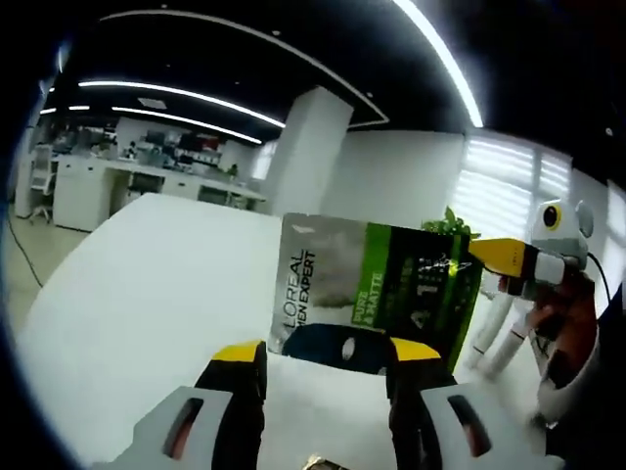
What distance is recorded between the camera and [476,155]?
1.961 metres

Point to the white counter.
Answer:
(127, 283)

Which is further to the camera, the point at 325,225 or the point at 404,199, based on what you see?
the point at 404,199

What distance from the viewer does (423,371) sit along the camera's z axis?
7.0 centimetres

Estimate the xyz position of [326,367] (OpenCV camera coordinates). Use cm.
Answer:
(0.3, 11.6, 17.8)

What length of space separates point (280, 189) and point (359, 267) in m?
2.655

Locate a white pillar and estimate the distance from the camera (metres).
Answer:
(305, 148), 2.575 metres

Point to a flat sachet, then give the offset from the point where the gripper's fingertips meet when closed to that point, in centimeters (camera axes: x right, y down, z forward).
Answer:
[377,299], offset (3.8, -1.7, 0.6)

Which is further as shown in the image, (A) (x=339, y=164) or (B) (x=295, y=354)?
(A) (x=339, y=164)

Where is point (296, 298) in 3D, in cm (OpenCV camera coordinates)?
(-1.8, 3.5, 14.0)

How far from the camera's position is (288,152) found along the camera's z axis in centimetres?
259.6

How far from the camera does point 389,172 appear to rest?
2.951 meters

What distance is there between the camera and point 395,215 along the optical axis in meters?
2.825

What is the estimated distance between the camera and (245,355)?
0.083 metres

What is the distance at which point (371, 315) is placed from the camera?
0.424 feet

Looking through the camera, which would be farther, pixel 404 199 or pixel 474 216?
pixel 404 199

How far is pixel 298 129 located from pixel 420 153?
69.89 inches

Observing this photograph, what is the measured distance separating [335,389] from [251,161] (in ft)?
19.086

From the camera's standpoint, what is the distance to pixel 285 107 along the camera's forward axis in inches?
134.68

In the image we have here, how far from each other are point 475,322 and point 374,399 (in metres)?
0.476

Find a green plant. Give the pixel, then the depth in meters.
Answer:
(452, 223), 0.957 meters
